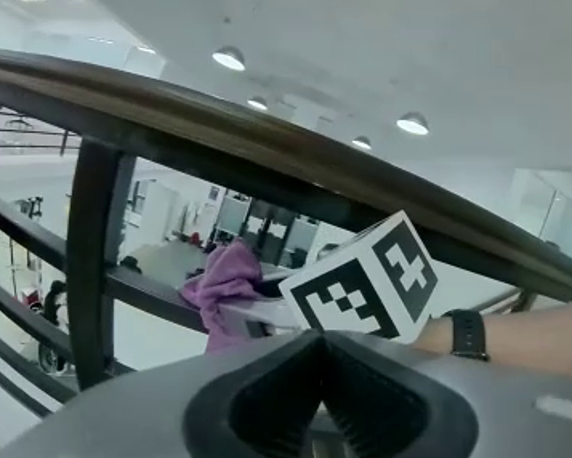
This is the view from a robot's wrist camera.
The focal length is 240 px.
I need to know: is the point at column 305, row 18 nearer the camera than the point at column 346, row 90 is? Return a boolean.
true
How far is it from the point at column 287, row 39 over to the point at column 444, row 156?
approximately 13.1 feet
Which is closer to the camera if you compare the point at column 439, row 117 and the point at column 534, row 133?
the point at column 534, row 133
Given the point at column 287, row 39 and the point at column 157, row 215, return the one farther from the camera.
the point at column 157, row 215
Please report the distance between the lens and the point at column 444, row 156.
approximately 13.5 feet
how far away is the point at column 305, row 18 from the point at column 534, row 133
approximately 13.0 feet
